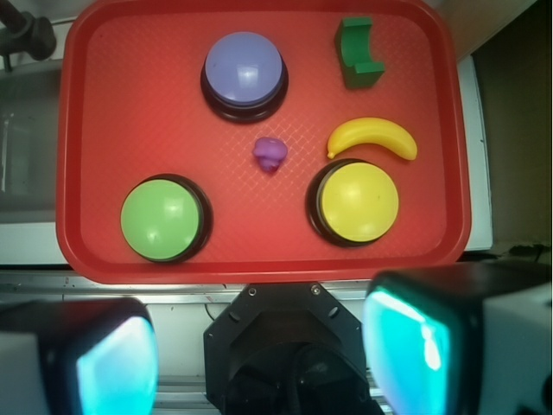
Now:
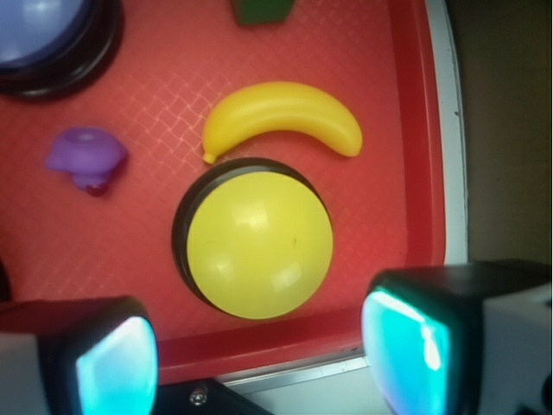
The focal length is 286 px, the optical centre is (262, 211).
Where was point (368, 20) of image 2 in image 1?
[421, 84]
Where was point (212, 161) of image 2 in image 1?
[332, 157]
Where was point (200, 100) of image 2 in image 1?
[325, 127]
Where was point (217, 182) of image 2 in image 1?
[337, 167]
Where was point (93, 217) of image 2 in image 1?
[265, 184]
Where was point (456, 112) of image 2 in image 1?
[481, 140]
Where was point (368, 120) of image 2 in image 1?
[421, 142]
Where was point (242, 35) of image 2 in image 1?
[348, 93]
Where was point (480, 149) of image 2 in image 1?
[497, 163]
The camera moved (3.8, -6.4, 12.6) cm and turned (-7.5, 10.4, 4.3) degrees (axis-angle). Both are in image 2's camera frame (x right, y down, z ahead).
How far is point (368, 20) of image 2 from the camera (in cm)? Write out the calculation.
Match in image 1: (421, 84)
Lens distortion: too large to triangulate
Depth by eye: about 17.3 cm
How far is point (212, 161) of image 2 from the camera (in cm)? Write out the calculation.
Match in image 1: (332, 157)
Lens distortion: small
Without the rotation = (332, 157) rotated by (7.5, -10.4, -4.3) degrees = (275, 116)
Parallax in x = 275 - 212 = 63 px
Pixels from centre = 275 - 262 = 13 px
Depth = (focal length * move right - pixels from centre * move ahead) / parallax = (286 * 3.8 - 13 * 12.6) / 63 = (1086.8 - 163.8) / 63 = 923 / 63 = 14.7 cm
